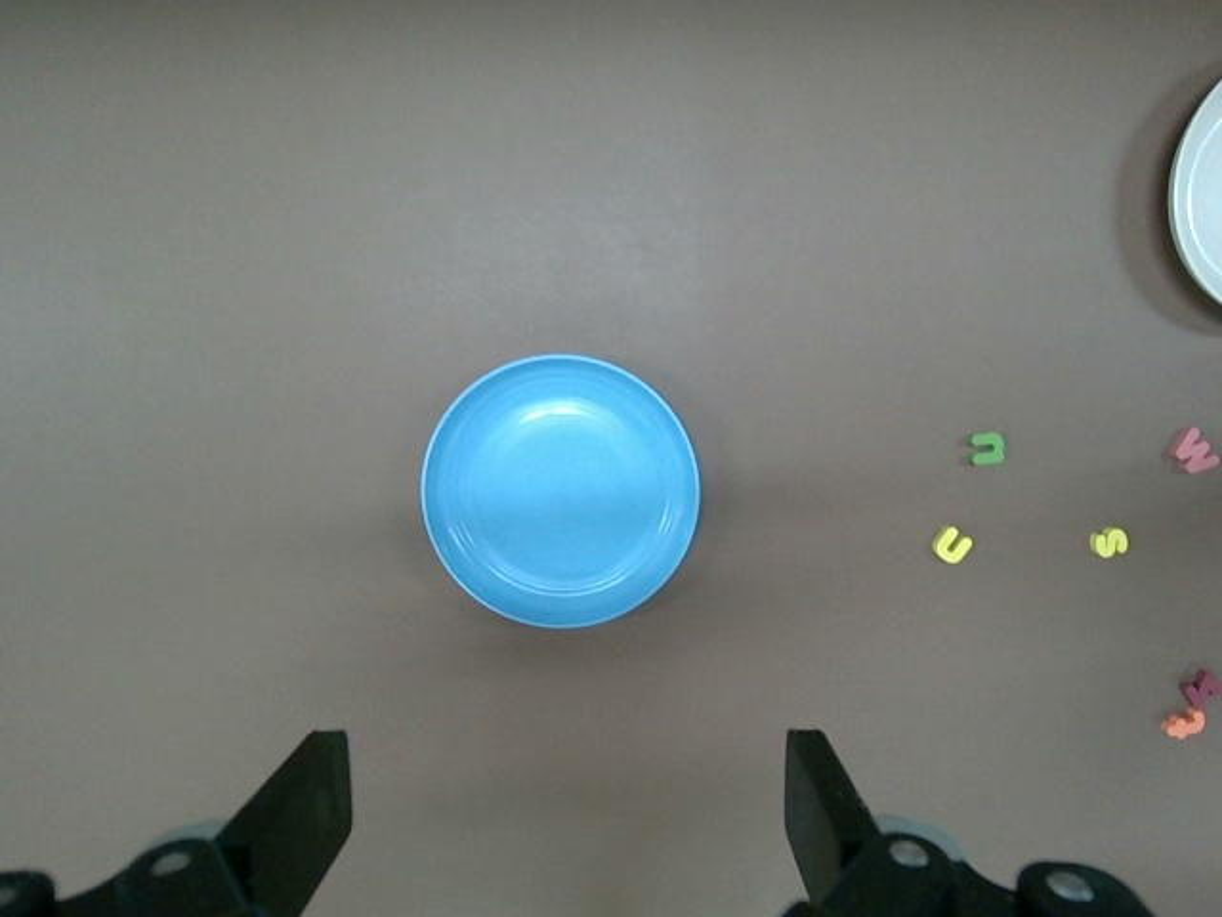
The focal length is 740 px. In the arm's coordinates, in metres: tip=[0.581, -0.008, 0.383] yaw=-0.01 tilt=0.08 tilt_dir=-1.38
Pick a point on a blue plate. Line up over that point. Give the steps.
Blue plate: at (562, 476)
Going straight down, the gripper lands at: (594, 464)
Error right in the image ≈ -0.024 m
Error up in the image ≈ -0.008 m
Image right, in the arm's axes = (cos(yaw), sin(yaw)) = (cos(-0.01), sin(-0.01)) = (1.000, -0.010)
Image up, in the arm's axes = (-sin(yaw), cos(yaw)) = (0.010, 1.000)
Move = error right * image right + error up * image up = -0.024 * (1.000, -0.010) + (-0.008) * (0.010, 1.000) = (-0.024, -0.008) m
Target = tip + move = (0.581, -0.008) + (-0.024, -0.008) = (0.557, -0.016) m
Distance to move = sqrt((-0.024)^2 + (-0.008)^2) = 0.025 m
Lined up already (within 0.02 m)? 0.025 >= 0.02, so no
